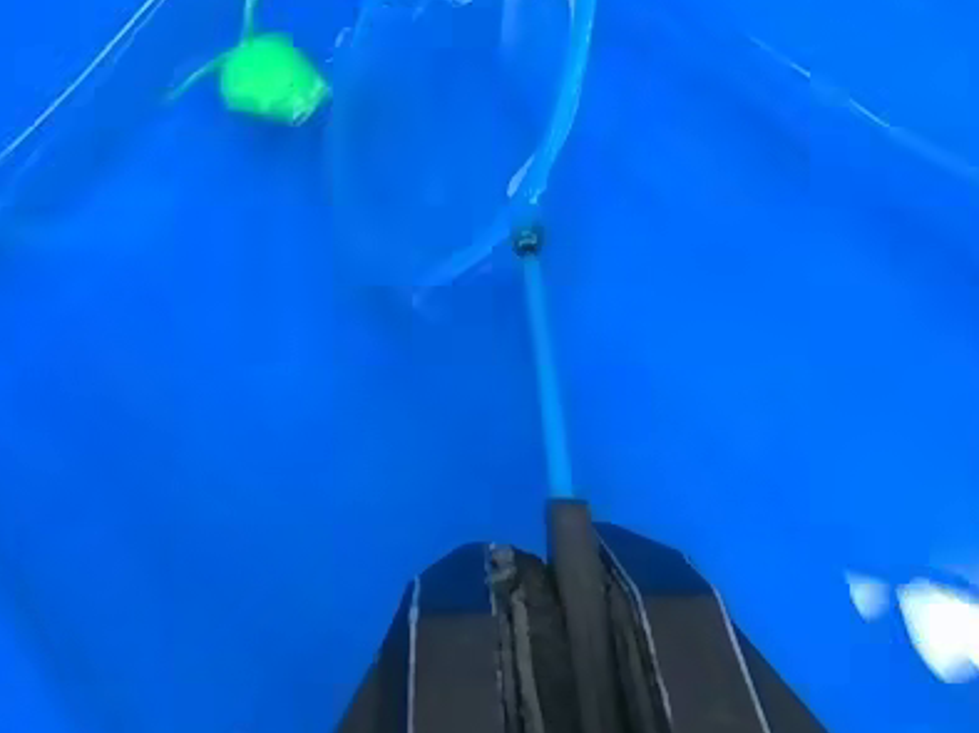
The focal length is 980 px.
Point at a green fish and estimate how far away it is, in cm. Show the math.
Position in the image: (269, 80)
Endpoints: (231, 48), (319, 109)
Span in the image = sqrt((319 - 231)^2 + (109 - 48)^2) = 107 px
Physical span: about 2.2 cm
Distance from the camera = focal length * physical span / span in the image = 980 * 2.2 / 107 = 20.1 cm
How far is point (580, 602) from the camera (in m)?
0.07
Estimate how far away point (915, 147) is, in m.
0.16
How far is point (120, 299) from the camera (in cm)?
19.6
